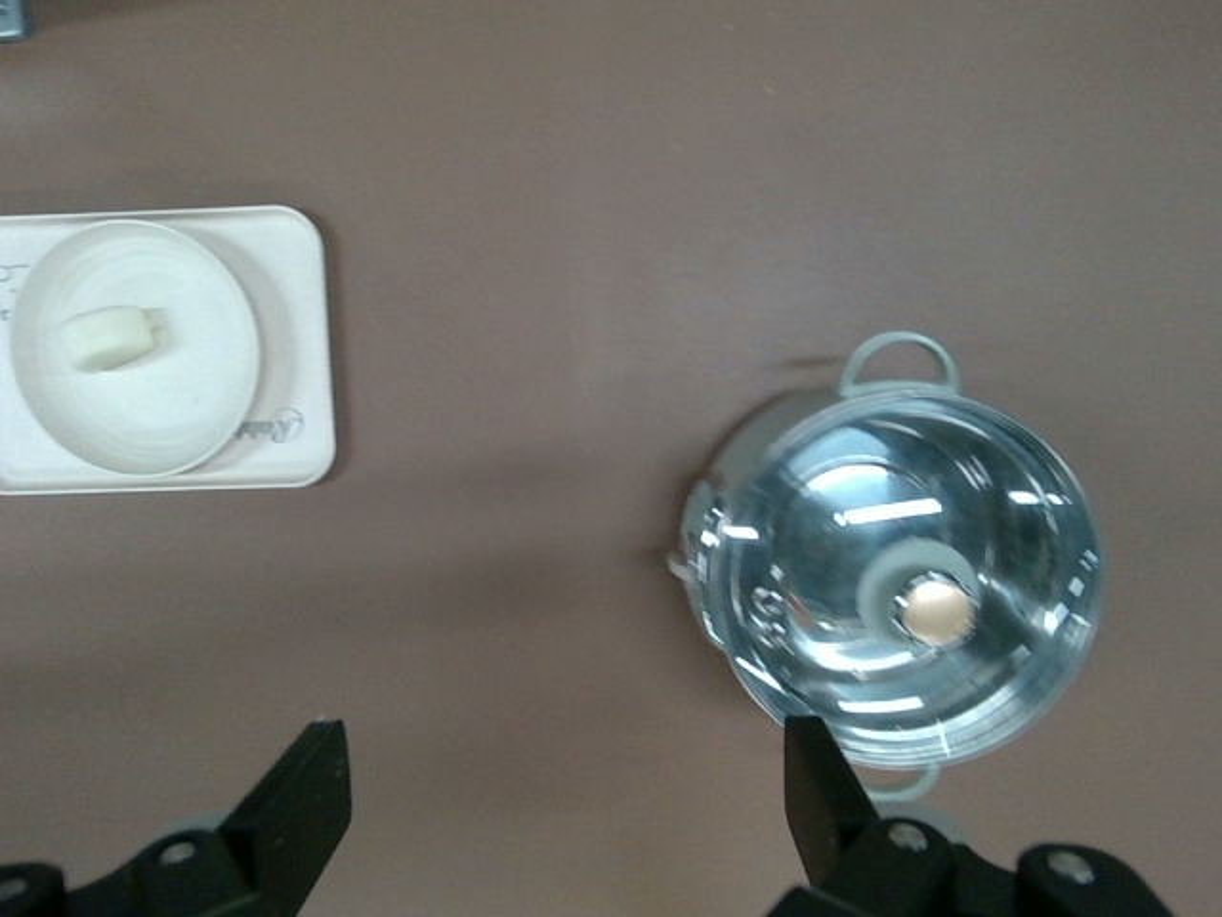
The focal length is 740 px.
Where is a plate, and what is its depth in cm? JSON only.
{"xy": [155, 415], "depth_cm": 59.8}
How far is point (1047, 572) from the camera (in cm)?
49.0
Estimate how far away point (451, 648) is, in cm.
61.8
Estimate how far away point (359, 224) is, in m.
0.581
